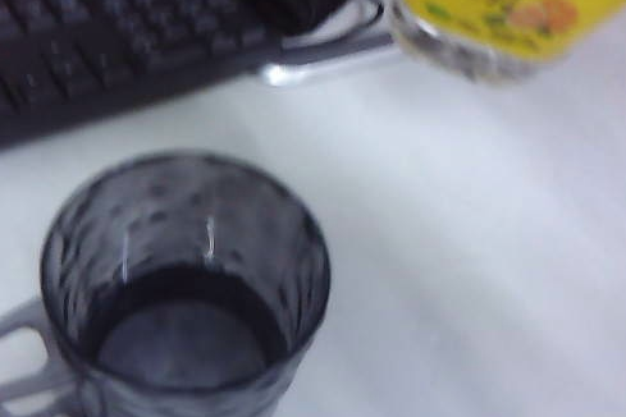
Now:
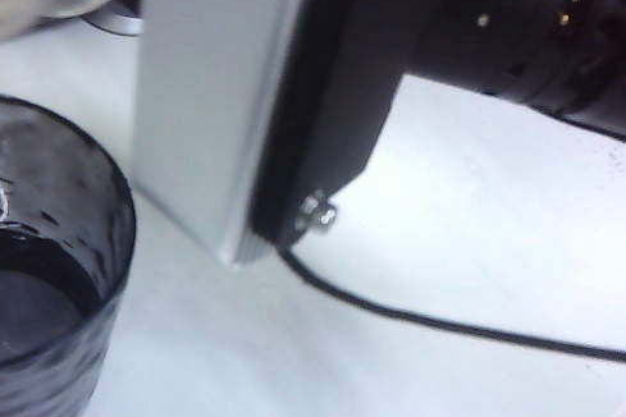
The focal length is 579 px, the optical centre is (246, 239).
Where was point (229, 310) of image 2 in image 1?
[392, 343]
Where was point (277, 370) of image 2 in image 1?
[442, 406]
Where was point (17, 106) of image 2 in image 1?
[224, 166]
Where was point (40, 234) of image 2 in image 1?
[226, 269]
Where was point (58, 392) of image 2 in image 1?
[257, 412]
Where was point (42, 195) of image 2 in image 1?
[235, 235]
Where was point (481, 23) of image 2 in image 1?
out of view
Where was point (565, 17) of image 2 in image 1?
out of view
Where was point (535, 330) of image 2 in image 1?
out of view
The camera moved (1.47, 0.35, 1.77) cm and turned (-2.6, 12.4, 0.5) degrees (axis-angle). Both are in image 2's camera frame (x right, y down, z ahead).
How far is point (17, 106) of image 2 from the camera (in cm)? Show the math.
Match in image 1: (224, 166)
Lens distortion: small
With the camera's turn undone = (224, 166) rotated by (2.6, -12.4, -0.5) degrees = (94, 137)
Shift in x = 94 - 17 = 77 px
Pixels from centre = 94 - 246 = -152 px
Depth = (focal length * move right - pixels from centre * move ahead) / shift = (579 * 1.47 - (-152) * 1.77) / 77 = (851.13 - (-269.04)) / 77 = 1120.17 / 77 = 14.5 cm
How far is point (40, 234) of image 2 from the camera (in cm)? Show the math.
Match in image 1: (226, 269)
Lens distortion: small
With the camera's turn undone = (226, 269) rotated by (2.6, -12.4, -0.5) degrees = (98, 244)
Shift in x = 98 - 40 = 58 px
Pixels from centre = 98 - 246 = -148 px
Depth = (focal length * move right - pixels from centre * move ahead) / shift = (579 * 1.47 - (-148) * 1.77) / 58 = (851.13 - (-261.96)) / 58 = 1113.09 / 58 = 19.2 cm
